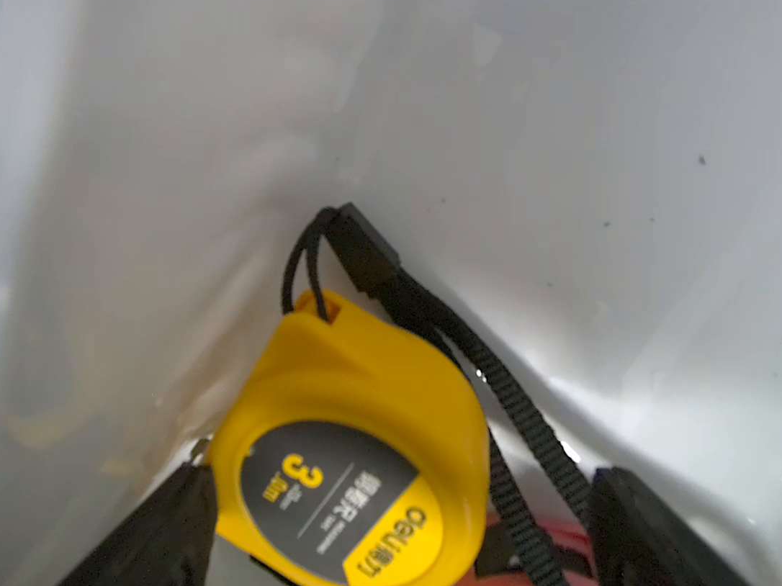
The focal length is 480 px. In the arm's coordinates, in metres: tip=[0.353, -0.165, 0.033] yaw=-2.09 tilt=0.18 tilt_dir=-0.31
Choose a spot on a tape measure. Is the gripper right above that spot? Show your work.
Tape measure: at (351, 438)
Spot straight below the gripper: (403, 496)
Error right in the picture: about -0.009 m
Error up in the picture: about 0.019 m
Picture right, in the arm's axes = (cos(yaw), sin(yaw)) = (cos(-2.09), sin(-2.09)) = (-0.496, -0.868)
Picture up, in the arm's axes = (-sin(yaw), cos(yaw)) = (0.868, -0.496)
Move = error right * picture right + error up * picture up = -0.009 * (-0.496, -0.868) + 0.019 * (0.868, -0.496) = (0.021, -0.002) m
Goal = tip + move = (0.353, -0.165) + (0.021, -0.002) = (0.374, -0.167) m
Distance to move = sqrt(0.021^2 + (-0.002)^2) = 0.021 m
Lined up (within 0.02 m)? 0.021 >= 0.02, so no
